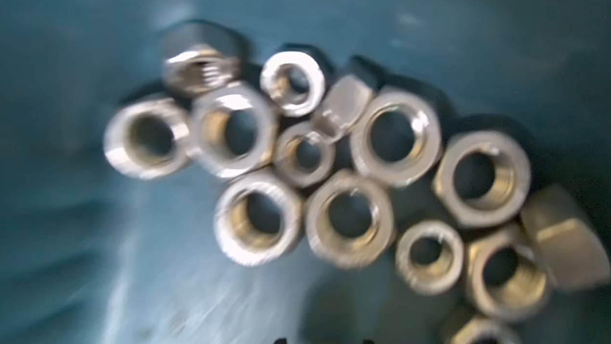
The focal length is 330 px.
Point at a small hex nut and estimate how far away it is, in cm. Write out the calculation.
Location: (203, 50)
Endpoints: (163, 60), (241, 56)
Size in the image = sqrt((241 - 163)^2 + (60 - 56)^2) = 78 px
Real size ≈ 2.1 cm
Distance from the camera = focal length * real size / size in the image = 330 * 2.1 / 78 = 8.9 cm
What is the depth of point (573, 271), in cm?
8.3
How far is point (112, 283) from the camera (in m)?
0.12
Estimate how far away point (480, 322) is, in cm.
9.9
